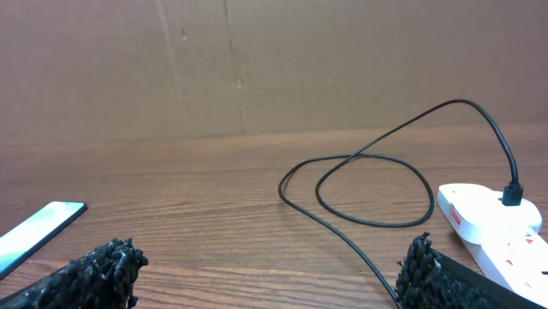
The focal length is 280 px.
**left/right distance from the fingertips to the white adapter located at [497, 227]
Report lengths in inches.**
8.5 in right

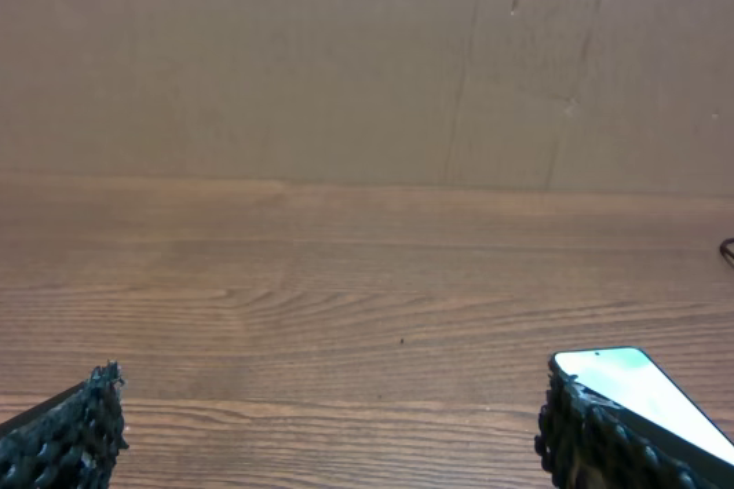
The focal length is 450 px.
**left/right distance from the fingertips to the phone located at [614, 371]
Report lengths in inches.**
7.9 in right

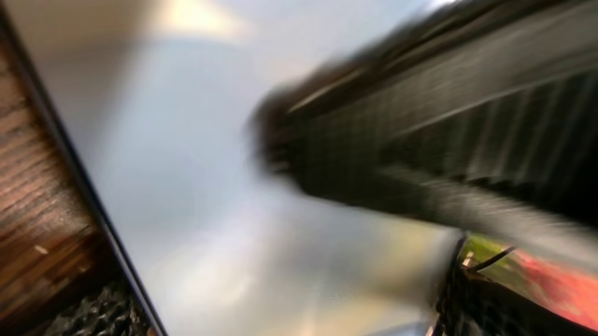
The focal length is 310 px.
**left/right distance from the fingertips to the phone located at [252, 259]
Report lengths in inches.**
0.7 in left

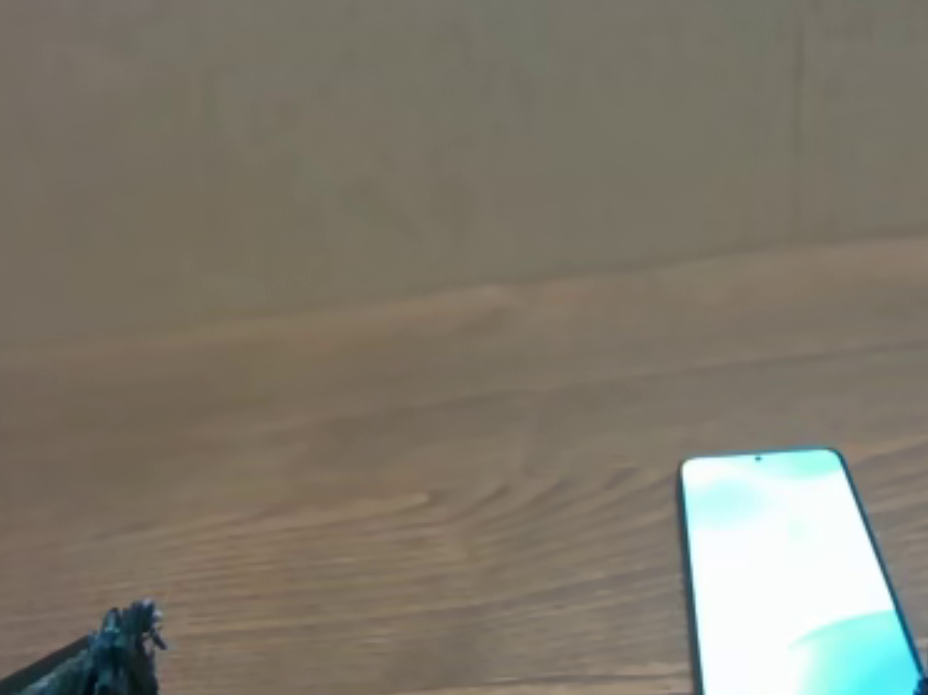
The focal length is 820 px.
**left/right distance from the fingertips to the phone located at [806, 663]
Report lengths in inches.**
3.5 in right

